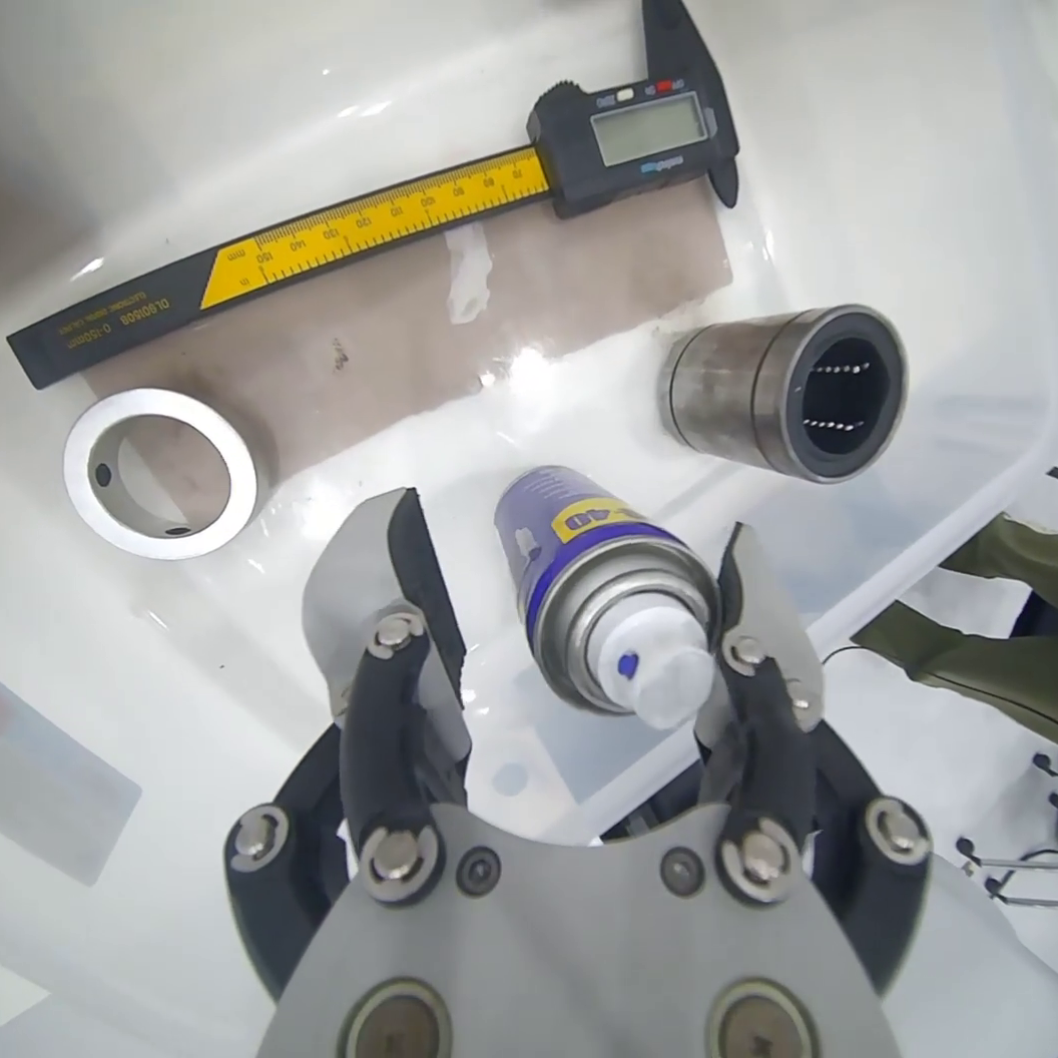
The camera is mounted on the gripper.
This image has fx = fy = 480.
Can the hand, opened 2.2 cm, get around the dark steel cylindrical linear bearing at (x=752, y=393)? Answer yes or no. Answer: No
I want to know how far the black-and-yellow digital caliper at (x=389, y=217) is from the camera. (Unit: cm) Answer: That's 14.0 cm.
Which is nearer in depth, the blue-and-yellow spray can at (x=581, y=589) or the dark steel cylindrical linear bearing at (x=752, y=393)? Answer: Pretty sure it's the blue-and-yellow spray can.
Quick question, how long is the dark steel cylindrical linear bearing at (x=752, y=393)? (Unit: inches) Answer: That's around 3.3 in.
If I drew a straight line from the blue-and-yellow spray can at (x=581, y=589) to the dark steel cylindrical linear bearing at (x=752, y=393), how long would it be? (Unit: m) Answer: Close to 0.082 m.
